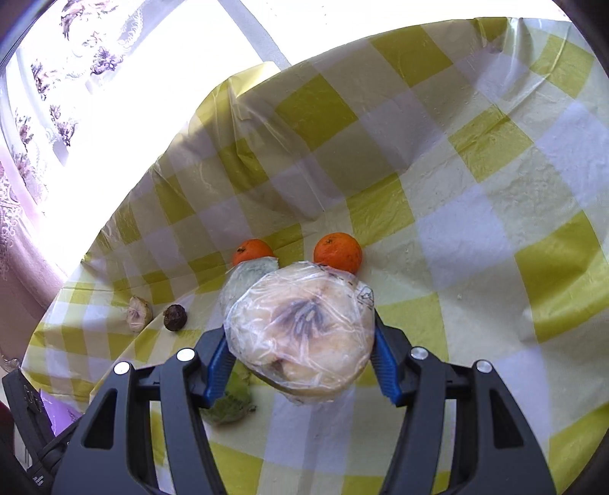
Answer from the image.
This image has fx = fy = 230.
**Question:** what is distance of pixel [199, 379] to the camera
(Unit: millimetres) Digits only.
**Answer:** 67

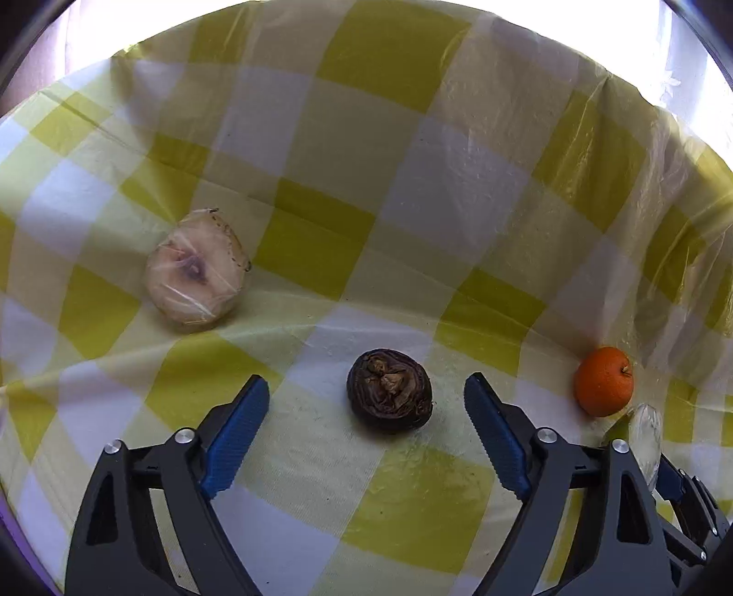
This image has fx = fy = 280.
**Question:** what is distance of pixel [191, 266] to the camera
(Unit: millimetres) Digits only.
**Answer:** 128

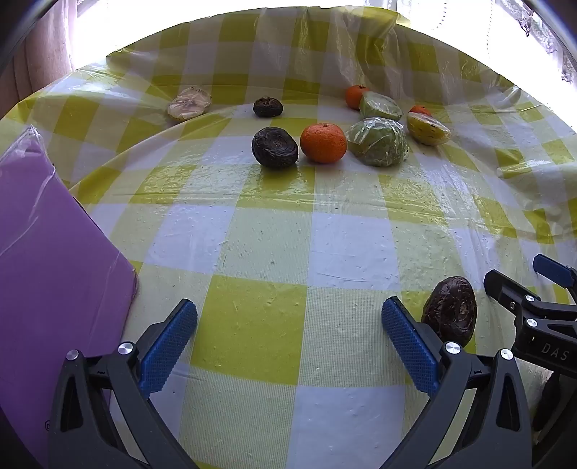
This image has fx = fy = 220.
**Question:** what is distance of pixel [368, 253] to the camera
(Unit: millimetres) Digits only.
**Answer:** 137

